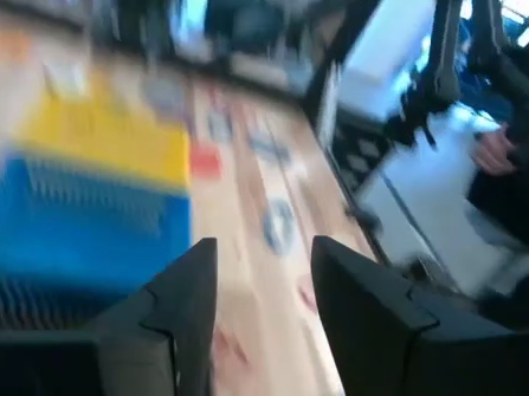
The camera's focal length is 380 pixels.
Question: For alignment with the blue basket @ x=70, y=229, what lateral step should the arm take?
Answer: Should be 15.6 cm left.

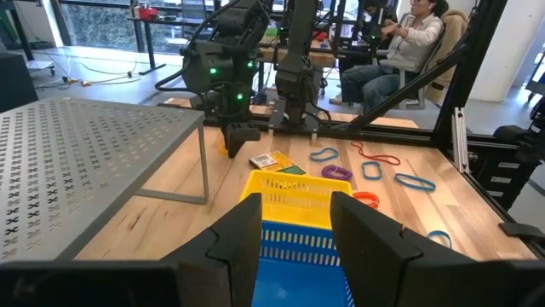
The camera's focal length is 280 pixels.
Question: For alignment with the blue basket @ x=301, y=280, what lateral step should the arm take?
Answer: Should be 2.2 cm right.

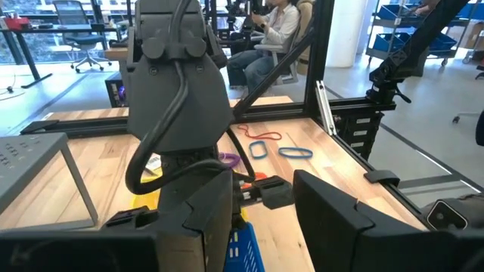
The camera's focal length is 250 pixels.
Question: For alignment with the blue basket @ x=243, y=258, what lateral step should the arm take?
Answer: Should be 1.1 cm left.

